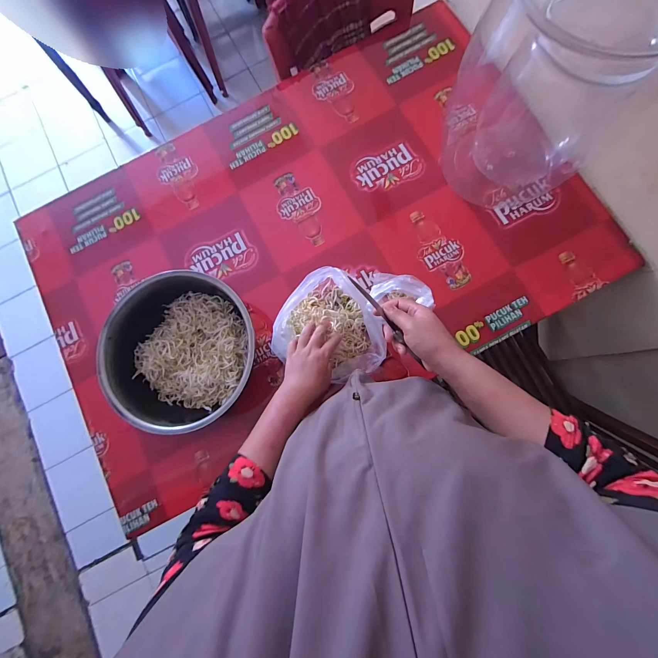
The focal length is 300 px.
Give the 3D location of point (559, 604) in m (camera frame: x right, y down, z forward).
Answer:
(0.118, 0.142, 0.153)

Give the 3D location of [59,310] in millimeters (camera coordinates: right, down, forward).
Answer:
(-620, -42, 683)

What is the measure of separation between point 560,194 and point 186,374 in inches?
34.63

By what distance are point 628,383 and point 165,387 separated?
1.16m

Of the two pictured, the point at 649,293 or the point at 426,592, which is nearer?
the point at 426,592

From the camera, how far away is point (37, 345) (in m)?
1.54

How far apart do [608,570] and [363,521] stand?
134 millimetres

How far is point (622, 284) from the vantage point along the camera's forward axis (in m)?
0.68

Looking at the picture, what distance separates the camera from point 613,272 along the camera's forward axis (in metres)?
0.61

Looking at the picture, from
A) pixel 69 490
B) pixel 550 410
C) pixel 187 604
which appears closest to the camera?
pixel 187 604

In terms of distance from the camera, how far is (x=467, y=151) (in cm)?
65.8

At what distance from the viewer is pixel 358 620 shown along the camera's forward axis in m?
0.15

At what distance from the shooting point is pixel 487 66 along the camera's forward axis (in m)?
0.52

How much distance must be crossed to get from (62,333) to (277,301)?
49.6 cm

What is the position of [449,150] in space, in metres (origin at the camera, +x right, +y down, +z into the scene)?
(0.272, -0.403, 0.668)

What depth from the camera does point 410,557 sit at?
0.578ft

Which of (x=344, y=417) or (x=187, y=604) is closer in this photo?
(x=187, y=604)

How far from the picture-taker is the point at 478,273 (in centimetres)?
63.4

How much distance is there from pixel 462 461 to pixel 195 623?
21.7cm

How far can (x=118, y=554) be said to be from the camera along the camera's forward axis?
1.27 metres

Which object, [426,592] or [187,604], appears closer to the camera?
[426,592]

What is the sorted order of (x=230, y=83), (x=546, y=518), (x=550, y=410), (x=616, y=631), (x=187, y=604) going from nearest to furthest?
1. (x=616, y=631)
2. (x=546, y=518)
3. (x=187, y=604)
4. (x=550, y=410)
5. (x=230, y=83)

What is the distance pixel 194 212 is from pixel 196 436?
52.1 centimetres
